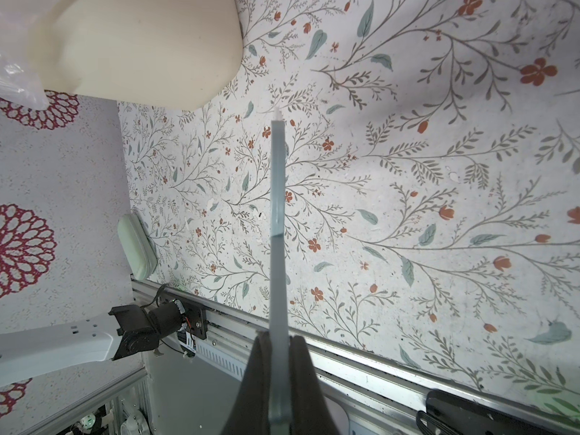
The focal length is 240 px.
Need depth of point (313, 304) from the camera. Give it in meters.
0.342 meters.

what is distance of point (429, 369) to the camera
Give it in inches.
10.3 inches.

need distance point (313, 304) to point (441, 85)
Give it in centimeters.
27.6 centimeters.

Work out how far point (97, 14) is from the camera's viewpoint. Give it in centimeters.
22.2 centimeters.

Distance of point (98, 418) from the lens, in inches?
39.7 inches.

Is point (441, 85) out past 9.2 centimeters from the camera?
Yes.

